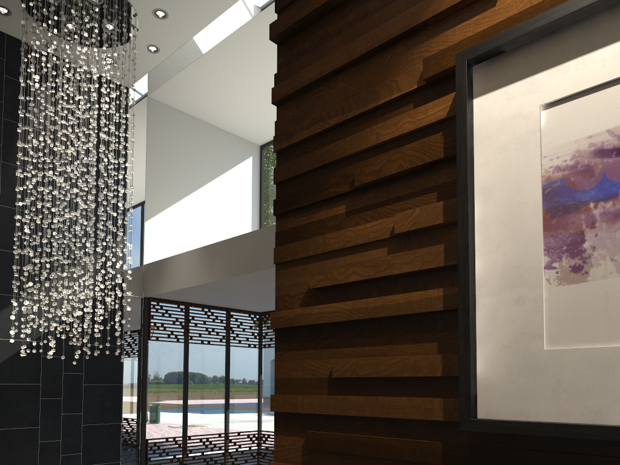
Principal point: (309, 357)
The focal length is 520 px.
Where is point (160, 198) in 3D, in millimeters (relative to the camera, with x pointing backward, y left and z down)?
(-8170, 2345, -2498)

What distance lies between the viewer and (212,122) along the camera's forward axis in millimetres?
8883

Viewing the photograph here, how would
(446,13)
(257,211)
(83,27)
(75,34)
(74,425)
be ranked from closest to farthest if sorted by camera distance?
(446,13), (83,27), (75,34), (74,425), (257,211)

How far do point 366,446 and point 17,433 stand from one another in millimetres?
6610

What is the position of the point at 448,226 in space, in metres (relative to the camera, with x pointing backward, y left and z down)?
(-1.13, -0.30, -0.28)

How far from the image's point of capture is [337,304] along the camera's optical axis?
1309mm

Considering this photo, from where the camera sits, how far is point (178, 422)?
8.27 m

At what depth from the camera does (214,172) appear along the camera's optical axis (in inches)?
352

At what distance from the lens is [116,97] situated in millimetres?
7699

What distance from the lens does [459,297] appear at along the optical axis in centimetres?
103

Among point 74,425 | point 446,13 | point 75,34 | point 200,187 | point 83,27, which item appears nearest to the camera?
point 446,13

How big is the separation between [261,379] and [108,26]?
5.65 metres

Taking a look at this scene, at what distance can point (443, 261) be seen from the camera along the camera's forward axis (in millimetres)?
1104

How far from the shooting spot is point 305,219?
4.68 feet

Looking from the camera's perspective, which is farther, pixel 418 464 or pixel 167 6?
pixel 167 6

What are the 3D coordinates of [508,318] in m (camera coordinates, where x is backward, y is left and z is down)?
(-0.99, -0.38, -0.07)

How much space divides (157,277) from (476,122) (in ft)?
23.3

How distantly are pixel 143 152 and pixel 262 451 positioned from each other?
5.29 m

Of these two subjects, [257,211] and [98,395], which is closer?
[98,395]

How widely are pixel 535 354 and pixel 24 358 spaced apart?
701 centimetres

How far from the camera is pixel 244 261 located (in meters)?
6.27

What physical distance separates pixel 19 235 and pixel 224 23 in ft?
11.8

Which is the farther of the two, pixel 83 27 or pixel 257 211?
pixel 257 211
